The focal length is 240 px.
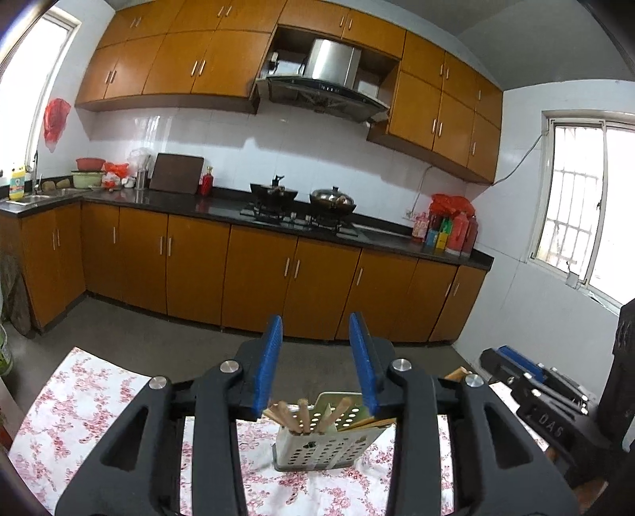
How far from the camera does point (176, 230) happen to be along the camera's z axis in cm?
120.0

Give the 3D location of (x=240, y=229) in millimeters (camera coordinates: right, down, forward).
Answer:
(-408, -155, 1268)

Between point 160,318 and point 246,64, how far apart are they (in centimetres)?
173.8

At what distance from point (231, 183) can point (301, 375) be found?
1402mm

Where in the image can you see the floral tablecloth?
(79, 401)

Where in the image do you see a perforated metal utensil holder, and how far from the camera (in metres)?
(323, 449), 0.243 metres

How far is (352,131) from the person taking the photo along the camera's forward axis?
67.52 inches

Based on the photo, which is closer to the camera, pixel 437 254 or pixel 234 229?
pixel 234 229

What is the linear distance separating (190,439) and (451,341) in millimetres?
2178

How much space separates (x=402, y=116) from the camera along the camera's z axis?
1380 mm

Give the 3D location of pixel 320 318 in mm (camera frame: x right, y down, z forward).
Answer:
(26, 386, 1525)

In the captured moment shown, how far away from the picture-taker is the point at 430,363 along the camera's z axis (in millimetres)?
1579

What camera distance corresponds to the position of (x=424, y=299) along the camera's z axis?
5.256 ft

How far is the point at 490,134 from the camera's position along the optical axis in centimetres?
149.6

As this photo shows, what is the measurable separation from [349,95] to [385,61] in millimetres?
557

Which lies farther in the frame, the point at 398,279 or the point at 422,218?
the point at 422,218

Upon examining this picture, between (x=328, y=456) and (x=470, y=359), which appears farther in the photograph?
(x=470, y=359)

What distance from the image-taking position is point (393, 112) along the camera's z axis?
136.6 centimetres

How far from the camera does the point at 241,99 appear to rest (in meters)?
1.246
